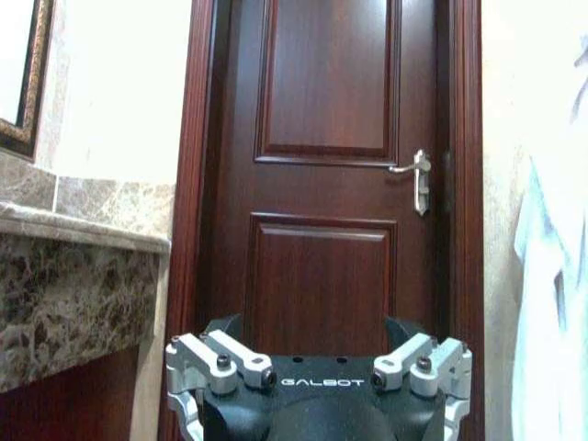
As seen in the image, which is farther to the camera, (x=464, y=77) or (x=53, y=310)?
(x=464, y=77)

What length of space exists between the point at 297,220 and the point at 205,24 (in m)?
0.53

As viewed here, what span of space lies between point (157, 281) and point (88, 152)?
0.42 meters

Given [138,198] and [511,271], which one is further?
[138,198]

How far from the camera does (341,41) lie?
3.192 ft

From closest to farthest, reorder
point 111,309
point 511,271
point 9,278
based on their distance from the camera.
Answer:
point 9,278, point 111,309, point 511,271

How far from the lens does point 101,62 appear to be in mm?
966

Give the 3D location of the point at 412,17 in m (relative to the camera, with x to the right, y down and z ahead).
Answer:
(0.360, -0.496, 0.955)

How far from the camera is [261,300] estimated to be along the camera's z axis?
0.92 m

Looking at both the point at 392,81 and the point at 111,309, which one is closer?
the point at 111,309

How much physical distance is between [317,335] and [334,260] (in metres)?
0.18

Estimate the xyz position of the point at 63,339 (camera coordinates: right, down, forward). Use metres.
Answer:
(-0.416, 0.153, 0.520)

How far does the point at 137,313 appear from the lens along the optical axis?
0.73 m

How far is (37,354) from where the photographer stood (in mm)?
472

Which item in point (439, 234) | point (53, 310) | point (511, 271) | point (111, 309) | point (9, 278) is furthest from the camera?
point (439, 234)

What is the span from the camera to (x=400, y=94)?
0.94 meters

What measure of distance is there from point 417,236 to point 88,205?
1.01m

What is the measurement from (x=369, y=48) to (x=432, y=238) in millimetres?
493

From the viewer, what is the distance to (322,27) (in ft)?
3.23

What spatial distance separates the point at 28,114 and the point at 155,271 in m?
0.44

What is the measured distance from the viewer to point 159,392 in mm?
808

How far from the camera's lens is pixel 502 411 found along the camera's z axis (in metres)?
0.74

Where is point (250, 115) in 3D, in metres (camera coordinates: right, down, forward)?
(-0.161, -0.266, 0.974)
